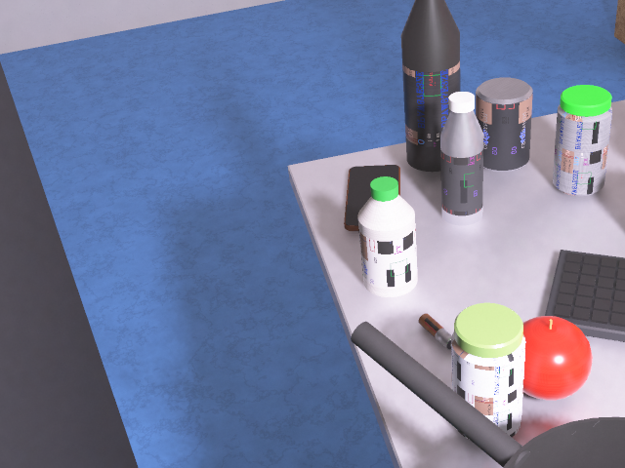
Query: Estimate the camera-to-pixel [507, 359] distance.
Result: It's roughly 0.720 m from the lens.
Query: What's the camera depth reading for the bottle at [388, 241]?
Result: About 0.923 m.
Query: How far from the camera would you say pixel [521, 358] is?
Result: Close to 0.732 m.
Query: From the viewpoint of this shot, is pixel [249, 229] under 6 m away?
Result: yes
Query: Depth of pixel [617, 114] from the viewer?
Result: Approximately 1.256 m.
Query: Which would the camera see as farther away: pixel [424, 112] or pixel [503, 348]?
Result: Pixel [424, 112] is further away.
